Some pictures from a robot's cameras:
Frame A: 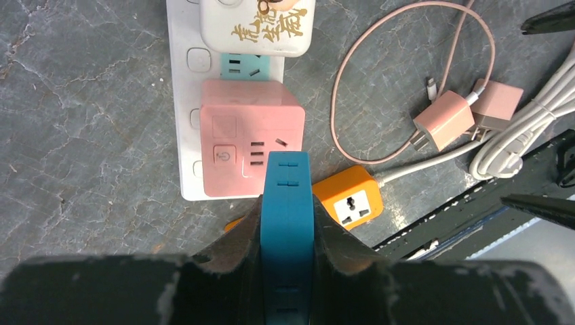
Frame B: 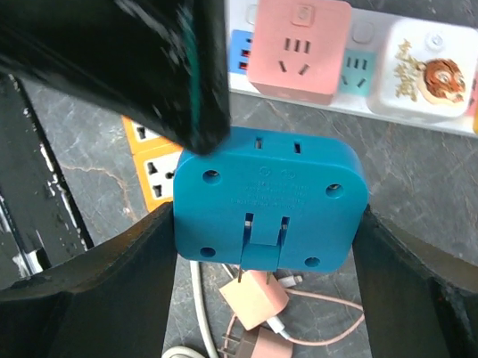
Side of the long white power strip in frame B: right.
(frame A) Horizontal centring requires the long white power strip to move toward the right.
